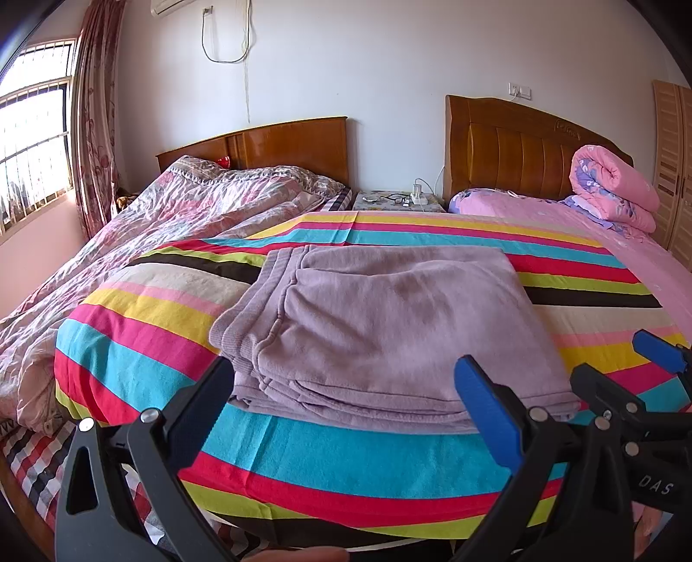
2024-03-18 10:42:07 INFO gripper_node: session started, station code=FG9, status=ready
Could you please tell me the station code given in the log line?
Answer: FG9
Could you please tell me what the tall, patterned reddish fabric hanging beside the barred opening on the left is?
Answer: A curtain
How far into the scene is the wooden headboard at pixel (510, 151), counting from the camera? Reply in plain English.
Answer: The depth is 1224 millimeters.
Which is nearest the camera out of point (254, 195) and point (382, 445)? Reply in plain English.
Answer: Point (382, 445), I think.
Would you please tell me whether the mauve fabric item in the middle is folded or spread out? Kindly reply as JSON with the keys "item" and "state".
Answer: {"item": "mauve fabric item", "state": "folded"}
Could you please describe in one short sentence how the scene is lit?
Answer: The room is brightly lit, with daylight coming in through the window on the left.
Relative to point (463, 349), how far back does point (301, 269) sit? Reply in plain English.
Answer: Point (301, 269) sits 83 millimeters further back.
